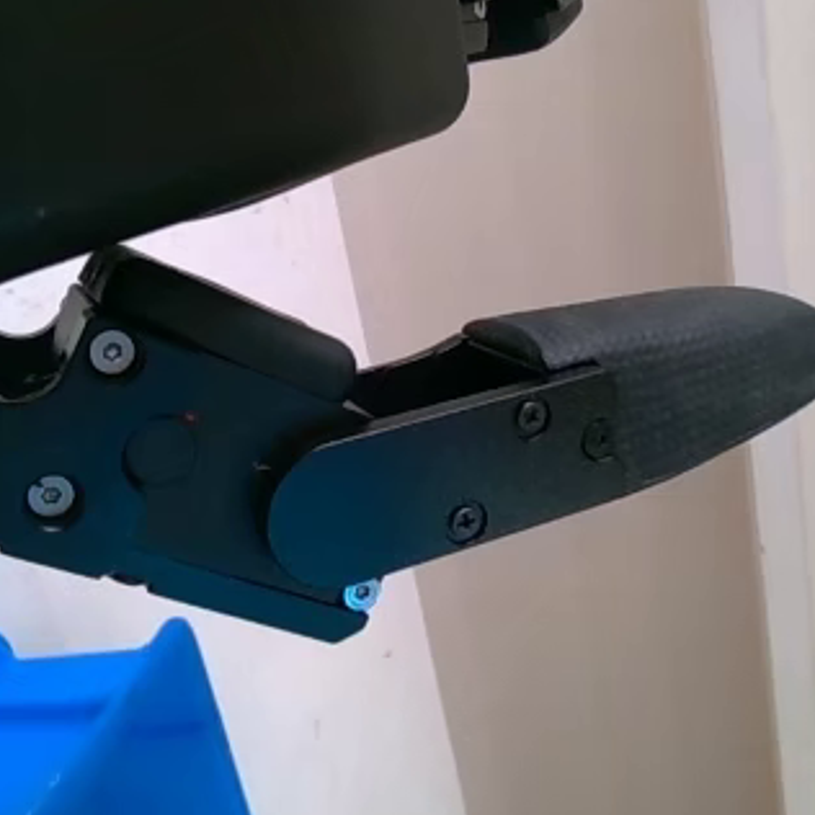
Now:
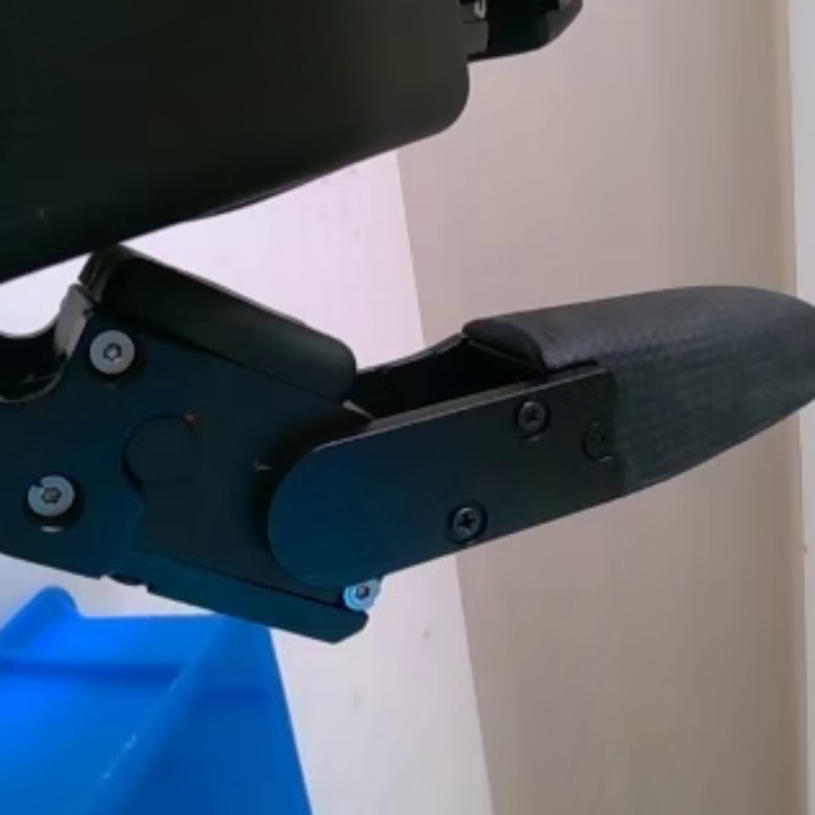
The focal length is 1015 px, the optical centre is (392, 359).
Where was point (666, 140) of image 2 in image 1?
[604, 155]
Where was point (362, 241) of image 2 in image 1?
[302, 268]
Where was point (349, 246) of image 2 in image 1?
[288, 273]
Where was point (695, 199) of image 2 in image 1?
[634, 211]
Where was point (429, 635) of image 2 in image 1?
[390, 656]
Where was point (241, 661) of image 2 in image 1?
[176, 696]
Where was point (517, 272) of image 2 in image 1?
[465, 290]
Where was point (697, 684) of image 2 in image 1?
[665, 690]
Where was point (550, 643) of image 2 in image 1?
[519, 657]
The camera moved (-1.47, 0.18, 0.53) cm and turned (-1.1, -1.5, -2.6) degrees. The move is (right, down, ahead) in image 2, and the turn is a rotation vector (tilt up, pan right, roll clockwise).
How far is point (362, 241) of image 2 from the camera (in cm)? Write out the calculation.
Same point in image 1: (302, 268)
Lens distortion: small
Corrected for the turn = (302, 268) rotated by (1.1, 1.5, 2.6) degrees = (333, 245)
Disparity in x = 333 - 362 = -29 px
Pixels from centre = 333 - 392 = -59 px
Depth = (focal length * move right - pixels from centre * move ahead) / disparity = (1015 * (-1.47) - (-59) * 0.53) / (-29) = (-1492.05 - (-31.27)) / (-29) = -1460.78 / (-29) = 50.4 cm
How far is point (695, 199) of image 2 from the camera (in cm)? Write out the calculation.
Same point in image 1: (634, 211)
Lens distortion: small
Corrected for the turn = (634, 211) rotated by (1.1, 1.5, 2.6) degrees = (670, 202)
Disparity in x = 670 - 695 = -25 px
Pixels from centre = 670 - 392 = 278 px
Depth = (focal length * move right - pixels from centre * move ahead) / disparity = (1015 * (-1.47) - 278 * 0.53) / (-25) = (-1492.05 - 147.34) / (-25) = -1639.39 / (-25) = 65.6 cm
